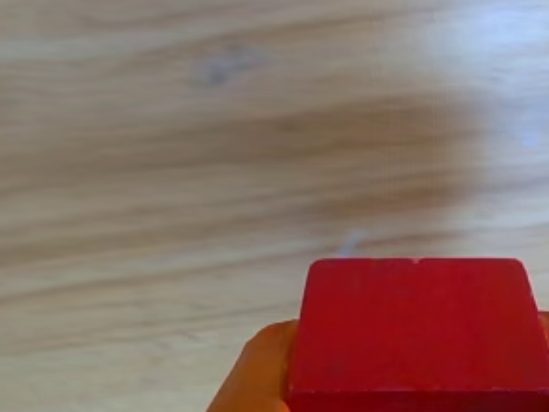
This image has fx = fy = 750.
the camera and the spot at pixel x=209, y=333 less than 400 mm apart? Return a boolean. true
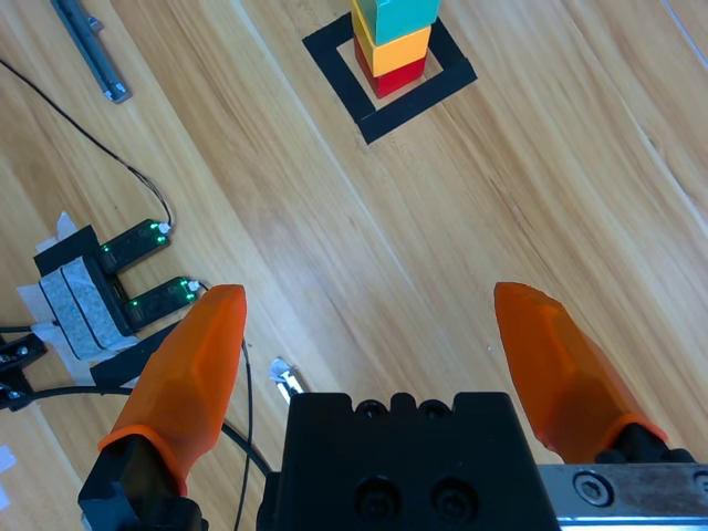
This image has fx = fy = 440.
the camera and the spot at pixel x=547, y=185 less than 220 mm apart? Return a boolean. false
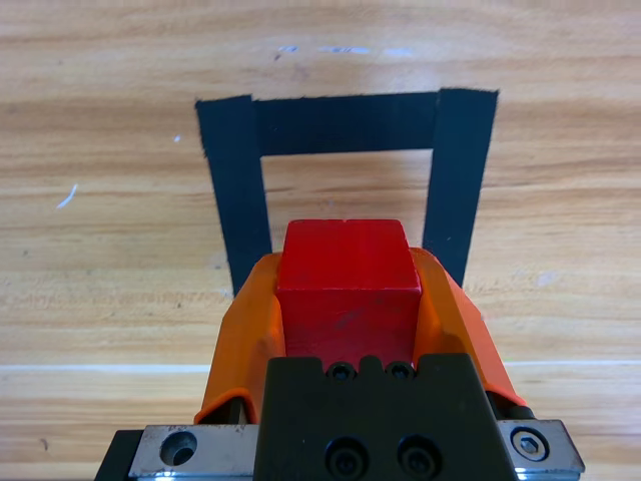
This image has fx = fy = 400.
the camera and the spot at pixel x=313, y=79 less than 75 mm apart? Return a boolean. false
